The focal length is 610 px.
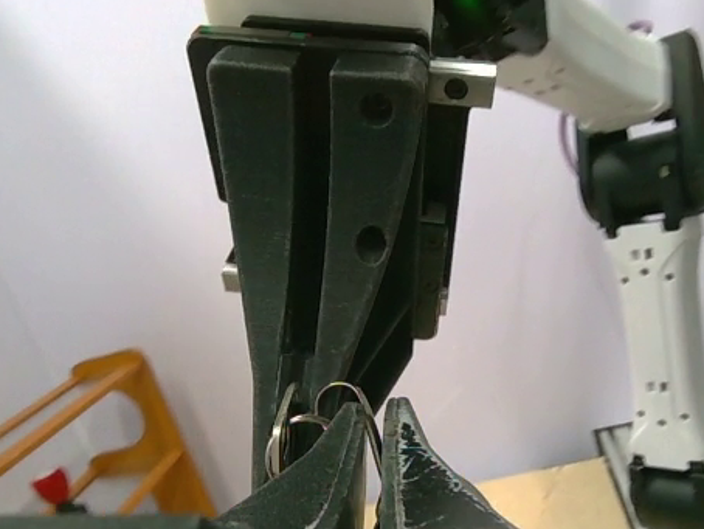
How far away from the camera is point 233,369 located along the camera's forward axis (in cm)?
86.3

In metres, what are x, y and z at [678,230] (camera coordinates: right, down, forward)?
(0.236, -0.025, 0.416)

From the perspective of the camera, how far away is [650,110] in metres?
0.402

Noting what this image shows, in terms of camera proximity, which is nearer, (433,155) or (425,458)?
(425,458)

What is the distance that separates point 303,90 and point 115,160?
73.7cm

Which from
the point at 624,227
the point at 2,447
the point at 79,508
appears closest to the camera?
the point at 624,227

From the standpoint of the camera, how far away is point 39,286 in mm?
888

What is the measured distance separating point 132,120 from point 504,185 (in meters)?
0.471

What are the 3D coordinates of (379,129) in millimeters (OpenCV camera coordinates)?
(7, -31, 141)

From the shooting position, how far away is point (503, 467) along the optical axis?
31.93 inches

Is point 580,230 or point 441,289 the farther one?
point 580,230

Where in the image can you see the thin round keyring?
[341, 393]

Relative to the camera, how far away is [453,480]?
0.091 metres

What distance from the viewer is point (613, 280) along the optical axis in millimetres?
724

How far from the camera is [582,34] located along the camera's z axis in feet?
1.116

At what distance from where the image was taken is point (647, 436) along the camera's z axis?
17.64 inches

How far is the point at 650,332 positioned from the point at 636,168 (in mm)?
124

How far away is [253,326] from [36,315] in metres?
0.862
